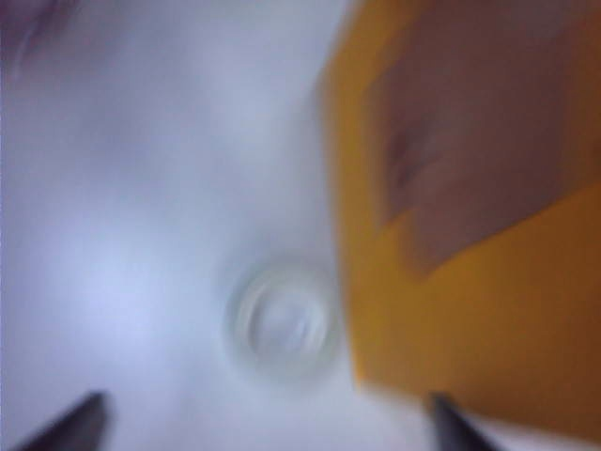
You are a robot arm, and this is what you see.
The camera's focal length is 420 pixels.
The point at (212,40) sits 20.3 cm from the camera.
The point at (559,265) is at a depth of 7.3 cm.
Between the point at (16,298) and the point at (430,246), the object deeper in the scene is the point at (16,298).
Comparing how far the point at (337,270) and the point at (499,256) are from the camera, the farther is the point at (337,270).
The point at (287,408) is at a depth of 17.4 cm.
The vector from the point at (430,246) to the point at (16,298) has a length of 15.6 cm.
